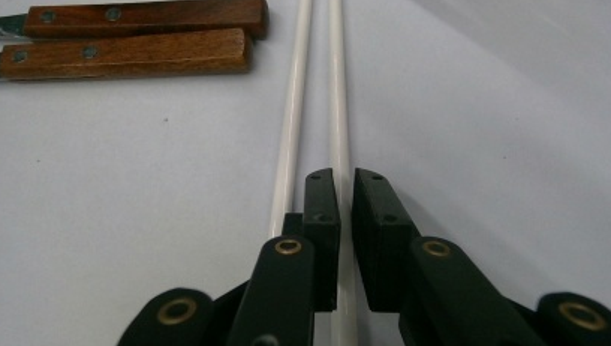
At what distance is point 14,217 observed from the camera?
115mm

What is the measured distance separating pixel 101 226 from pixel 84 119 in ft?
0.14

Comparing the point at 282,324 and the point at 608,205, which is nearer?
the point at 282,324

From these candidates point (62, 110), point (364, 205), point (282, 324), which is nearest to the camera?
point (282, 324)

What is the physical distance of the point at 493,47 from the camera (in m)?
0.13

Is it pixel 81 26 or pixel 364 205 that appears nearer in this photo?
pixel 364 205

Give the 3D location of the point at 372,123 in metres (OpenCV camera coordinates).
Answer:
(0.025, -0.018, 0.121)

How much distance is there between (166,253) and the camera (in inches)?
4.30

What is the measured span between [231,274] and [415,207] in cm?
6.6

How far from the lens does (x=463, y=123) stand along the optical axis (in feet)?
0.39

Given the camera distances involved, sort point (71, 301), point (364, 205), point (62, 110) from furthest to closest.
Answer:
point (62, 110) > point (71, 301) > point (364, 205)

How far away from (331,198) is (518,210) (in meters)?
0.07

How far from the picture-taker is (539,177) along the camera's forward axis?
113 millimetres

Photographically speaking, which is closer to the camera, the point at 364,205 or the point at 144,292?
the point at 364,205

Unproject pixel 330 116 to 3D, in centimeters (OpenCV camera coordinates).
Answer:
(0.9, -2.2, 12.3)

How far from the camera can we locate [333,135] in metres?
0.12

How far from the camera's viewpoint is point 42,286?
0.11 metres

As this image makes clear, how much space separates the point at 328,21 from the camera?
13.7 centimetres

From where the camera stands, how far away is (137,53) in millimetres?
124

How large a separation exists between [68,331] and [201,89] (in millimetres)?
93

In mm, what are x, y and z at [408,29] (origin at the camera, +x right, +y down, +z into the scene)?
(42, -59, 132)

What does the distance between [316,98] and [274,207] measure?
46mm
